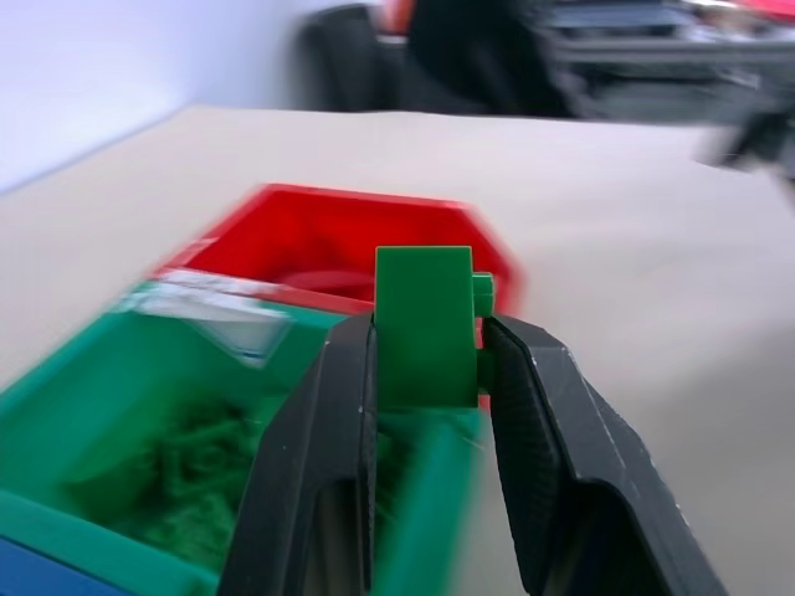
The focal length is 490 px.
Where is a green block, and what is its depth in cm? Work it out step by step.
Position in the image: (425, 325)
Endpoints: (433, 246), (433, 406)
Size in the image = 406 − 246 = 160 px
Actual size ≈ 3.1 cm
Distance = focal length × actual size ÷ size in the image = 490 × 3.1 ÷ 160 = 9.5 cm
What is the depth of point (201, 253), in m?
0.27
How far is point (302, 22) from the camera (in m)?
0.86
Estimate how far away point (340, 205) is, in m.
0.32
